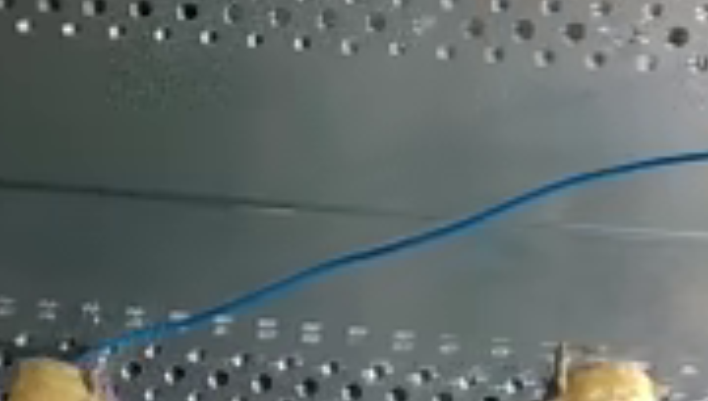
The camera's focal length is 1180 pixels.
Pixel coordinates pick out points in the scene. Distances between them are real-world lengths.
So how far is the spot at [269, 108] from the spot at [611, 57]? around 14.2 cm
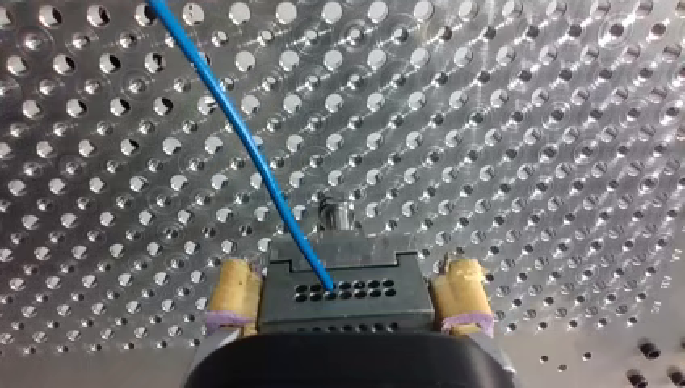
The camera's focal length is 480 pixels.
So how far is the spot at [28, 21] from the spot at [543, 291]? around 30.2 cm
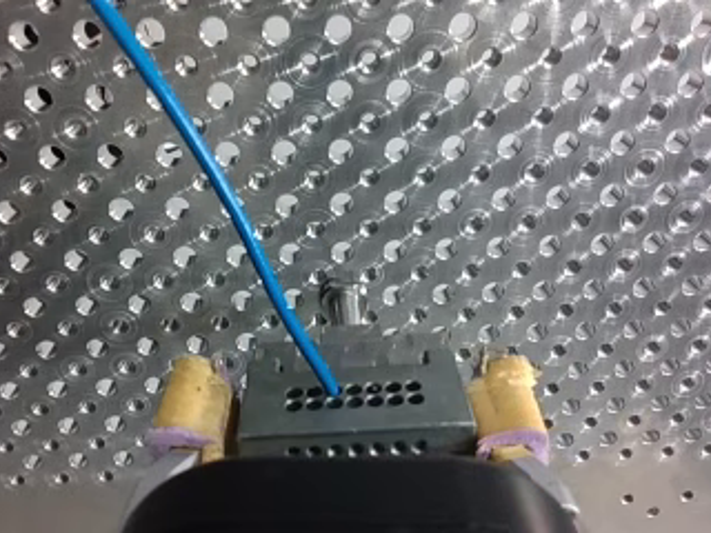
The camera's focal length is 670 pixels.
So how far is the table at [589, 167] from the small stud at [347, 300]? around 10.0 cm
